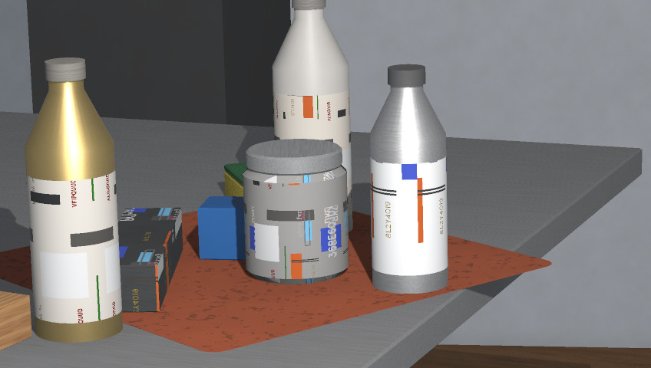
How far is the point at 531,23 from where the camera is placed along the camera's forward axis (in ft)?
13.168

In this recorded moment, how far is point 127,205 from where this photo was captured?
2.027 meters

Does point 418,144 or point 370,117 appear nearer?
point 418,144

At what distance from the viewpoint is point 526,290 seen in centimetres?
413.2

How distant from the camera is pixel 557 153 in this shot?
220.6cm

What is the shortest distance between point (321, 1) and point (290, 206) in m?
0.230

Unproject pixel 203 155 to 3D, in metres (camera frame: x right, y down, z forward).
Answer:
(-0.128, -0.030, 2.244)

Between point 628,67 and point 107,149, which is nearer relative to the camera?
point 107,149

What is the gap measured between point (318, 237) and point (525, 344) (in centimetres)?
247.3

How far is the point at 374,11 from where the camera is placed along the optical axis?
4051mm

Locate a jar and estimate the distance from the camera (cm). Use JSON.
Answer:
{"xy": [295, 211], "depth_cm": 172.0}

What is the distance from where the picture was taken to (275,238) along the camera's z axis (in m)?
1.729

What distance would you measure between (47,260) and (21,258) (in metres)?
0.260

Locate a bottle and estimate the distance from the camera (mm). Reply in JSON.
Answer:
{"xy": [408, 188], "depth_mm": 1685}

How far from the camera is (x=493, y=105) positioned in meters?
4.059

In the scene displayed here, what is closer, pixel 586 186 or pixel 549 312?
pixel 586 186

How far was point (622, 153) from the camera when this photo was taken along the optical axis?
2.198 meters

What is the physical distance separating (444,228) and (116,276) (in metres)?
0.274

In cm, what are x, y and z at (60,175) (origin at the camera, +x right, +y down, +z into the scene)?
(-19.5, -0.6, 157.0)
